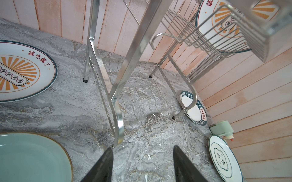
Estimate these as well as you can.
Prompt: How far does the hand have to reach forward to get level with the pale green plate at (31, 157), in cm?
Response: 6.8 centimetres.

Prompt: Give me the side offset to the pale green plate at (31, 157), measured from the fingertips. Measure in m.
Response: Left: 0.218 metres.

